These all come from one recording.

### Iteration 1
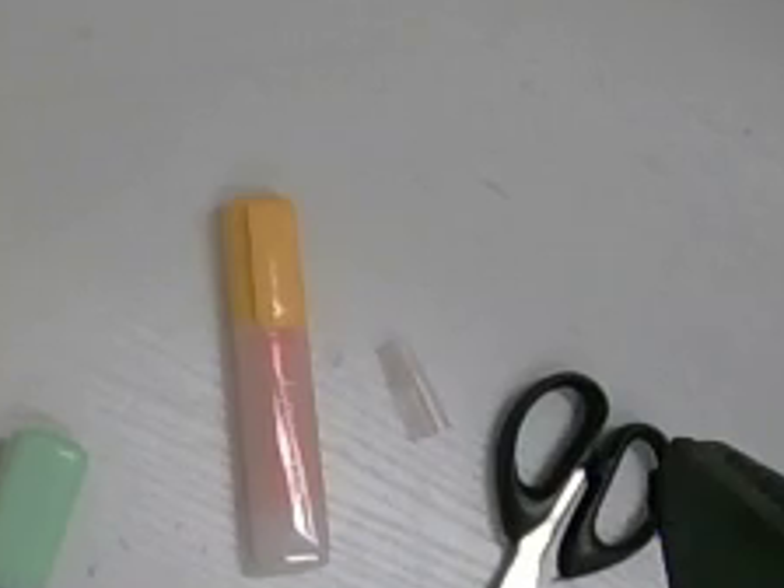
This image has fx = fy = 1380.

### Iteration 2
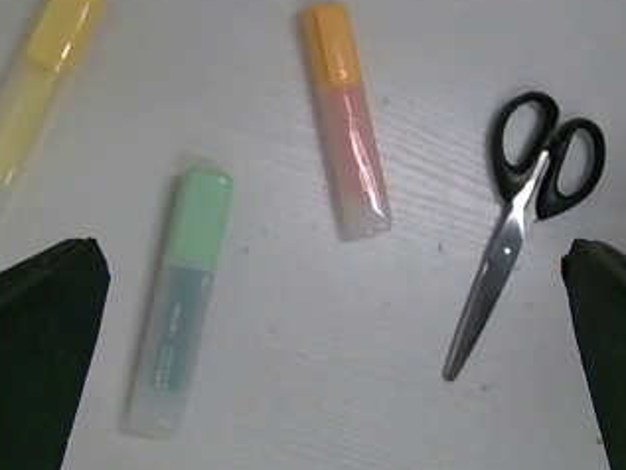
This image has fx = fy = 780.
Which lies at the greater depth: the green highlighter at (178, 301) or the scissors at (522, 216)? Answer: The scissors.

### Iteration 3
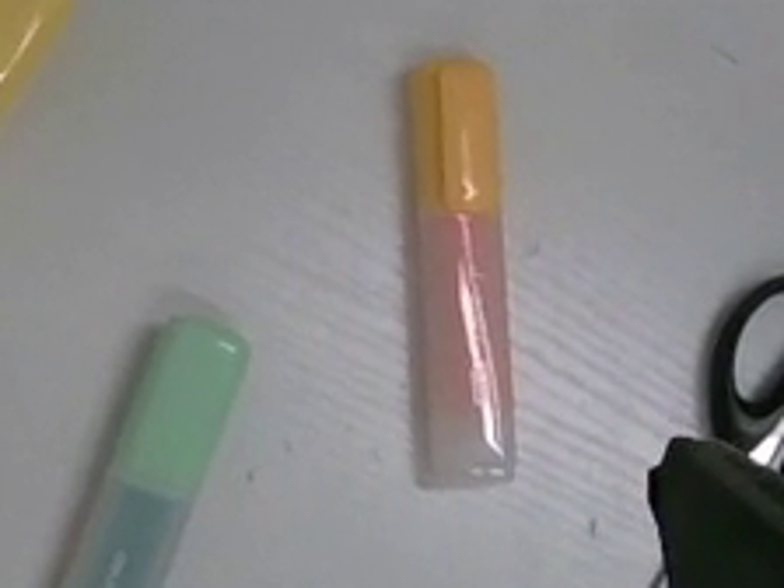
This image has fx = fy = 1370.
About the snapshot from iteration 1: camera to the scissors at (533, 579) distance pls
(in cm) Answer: About 44.1 centimetres.
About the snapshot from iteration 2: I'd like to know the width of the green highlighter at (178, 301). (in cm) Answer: About 2.5 centimetres.
